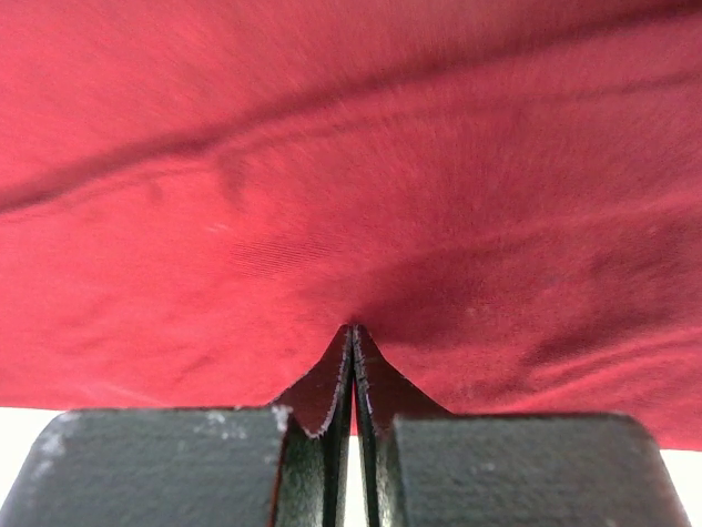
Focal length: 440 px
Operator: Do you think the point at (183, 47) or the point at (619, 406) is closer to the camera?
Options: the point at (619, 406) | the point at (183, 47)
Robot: the point at (183, 47)
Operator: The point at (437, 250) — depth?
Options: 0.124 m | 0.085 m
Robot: 0.124 m
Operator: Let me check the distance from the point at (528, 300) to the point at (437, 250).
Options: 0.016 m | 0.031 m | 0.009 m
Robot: 0.031 m
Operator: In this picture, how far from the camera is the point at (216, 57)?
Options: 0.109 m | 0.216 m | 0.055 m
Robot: 0.109 m
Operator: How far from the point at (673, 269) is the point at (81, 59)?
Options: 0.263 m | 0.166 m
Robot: 0.166 m
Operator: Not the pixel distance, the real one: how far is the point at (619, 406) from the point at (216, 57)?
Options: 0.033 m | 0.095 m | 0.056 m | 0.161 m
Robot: 0.161 m
